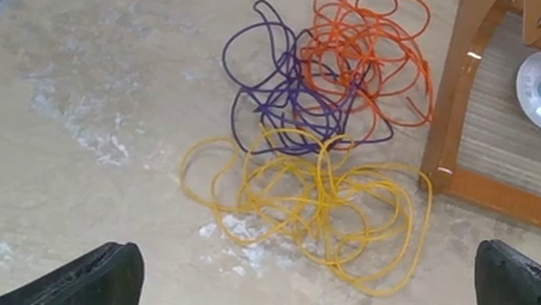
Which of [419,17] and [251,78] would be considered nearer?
[251,78]

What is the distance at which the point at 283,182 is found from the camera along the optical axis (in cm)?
40.9

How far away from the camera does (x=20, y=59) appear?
0.417 meters

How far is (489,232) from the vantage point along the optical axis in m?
0.413

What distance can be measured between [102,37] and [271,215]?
169 millimetres

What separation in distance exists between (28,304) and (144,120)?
0.316m

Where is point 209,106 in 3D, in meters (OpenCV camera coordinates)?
(-0.041, -0.032, 0.421)

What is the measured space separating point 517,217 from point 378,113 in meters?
0.121

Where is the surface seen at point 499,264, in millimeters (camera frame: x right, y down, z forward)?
(48, 24, 123)

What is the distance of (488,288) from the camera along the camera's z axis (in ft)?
0.429

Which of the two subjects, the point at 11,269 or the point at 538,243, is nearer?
the point at 11,269

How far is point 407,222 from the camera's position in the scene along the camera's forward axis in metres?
0.410

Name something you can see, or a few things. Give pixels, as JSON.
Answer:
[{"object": "cables", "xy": [323, 135]}]

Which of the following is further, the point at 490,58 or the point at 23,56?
the point at 490,58

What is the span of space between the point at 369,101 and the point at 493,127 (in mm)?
96

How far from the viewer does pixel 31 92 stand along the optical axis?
0.410 metres

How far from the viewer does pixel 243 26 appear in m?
0.444

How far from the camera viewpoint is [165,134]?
411mm
